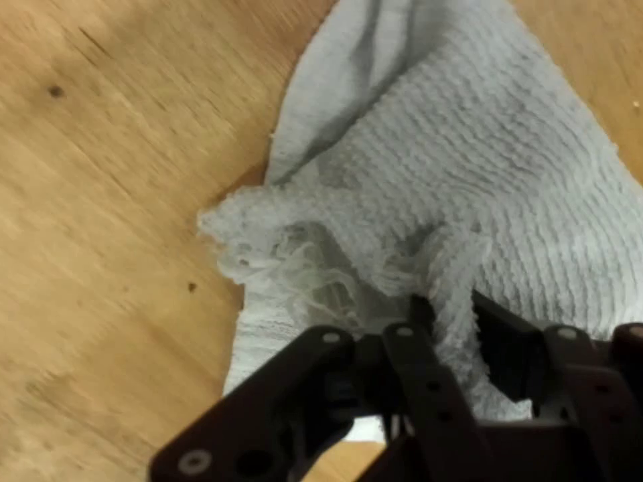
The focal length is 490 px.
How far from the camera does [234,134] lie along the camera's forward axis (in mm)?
202

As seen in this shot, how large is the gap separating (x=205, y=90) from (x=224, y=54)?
0.015m

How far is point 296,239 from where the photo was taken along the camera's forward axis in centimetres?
19.2

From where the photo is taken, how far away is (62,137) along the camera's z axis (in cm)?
19.5

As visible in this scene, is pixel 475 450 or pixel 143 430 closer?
pixel 475 450

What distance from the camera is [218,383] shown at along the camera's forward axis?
23.9 cm

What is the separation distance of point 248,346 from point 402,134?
11.3 cm

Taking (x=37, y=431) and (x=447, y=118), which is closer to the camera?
(x=447, y=118)

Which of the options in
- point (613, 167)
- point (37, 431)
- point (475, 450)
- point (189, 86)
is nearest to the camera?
point (475, 450)

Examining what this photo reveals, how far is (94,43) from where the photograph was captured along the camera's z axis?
0.610ft

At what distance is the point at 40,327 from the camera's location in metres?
0.218

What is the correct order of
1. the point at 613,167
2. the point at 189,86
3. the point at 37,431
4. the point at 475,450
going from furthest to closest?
1. the point at 37,431
2. the point at 189,86
3. the point at 613,167
4. the point at 475,450

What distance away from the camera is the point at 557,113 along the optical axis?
17.2cm

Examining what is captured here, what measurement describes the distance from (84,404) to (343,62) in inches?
7.52

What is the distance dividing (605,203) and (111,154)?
0.185 m

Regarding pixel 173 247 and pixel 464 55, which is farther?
pixel 173 247

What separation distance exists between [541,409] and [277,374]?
5.5 centimetres

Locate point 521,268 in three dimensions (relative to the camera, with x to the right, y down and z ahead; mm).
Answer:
(67, 9, 160)

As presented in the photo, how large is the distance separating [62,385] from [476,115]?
0.212 meters

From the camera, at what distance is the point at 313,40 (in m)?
0.193

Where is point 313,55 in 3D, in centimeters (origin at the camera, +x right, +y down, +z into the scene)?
(-0.3, -7.3, 19.5)

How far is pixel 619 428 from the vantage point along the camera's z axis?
8.2 centimetres

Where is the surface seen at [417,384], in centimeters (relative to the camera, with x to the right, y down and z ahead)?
(1.9, 2.9, 9.7)
